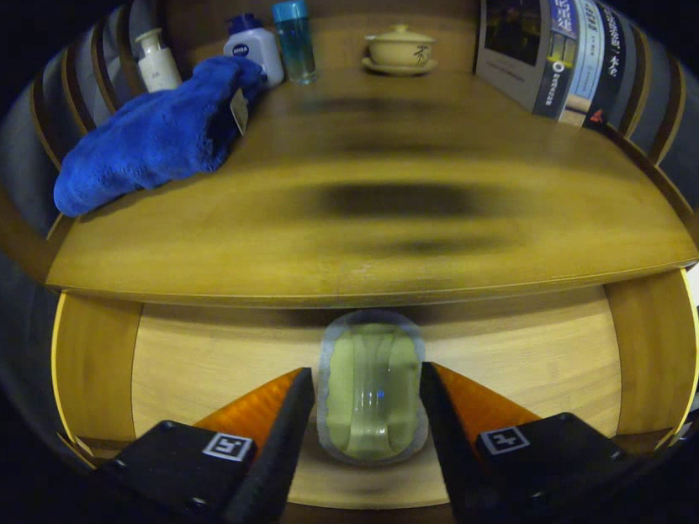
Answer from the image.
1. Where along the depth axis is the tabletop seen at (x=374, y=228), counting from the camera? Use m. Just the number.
0.120
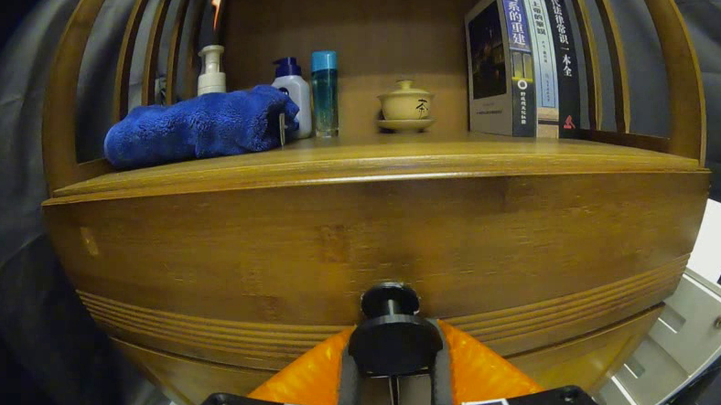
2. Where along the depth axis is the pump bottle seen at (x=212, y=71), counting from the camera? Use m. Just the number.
0.377
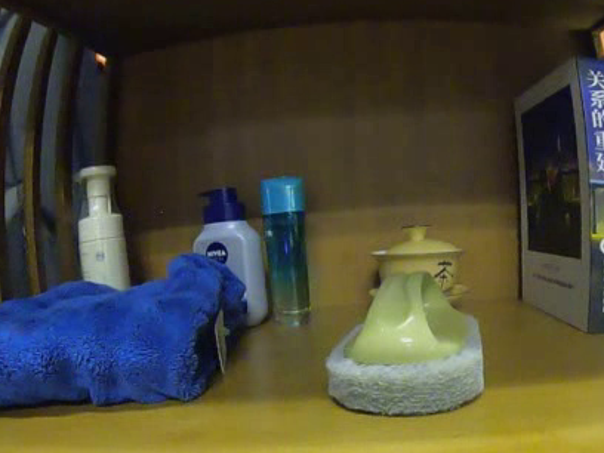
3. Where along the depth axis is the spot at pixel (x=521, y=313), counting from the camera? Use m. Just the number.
0.389
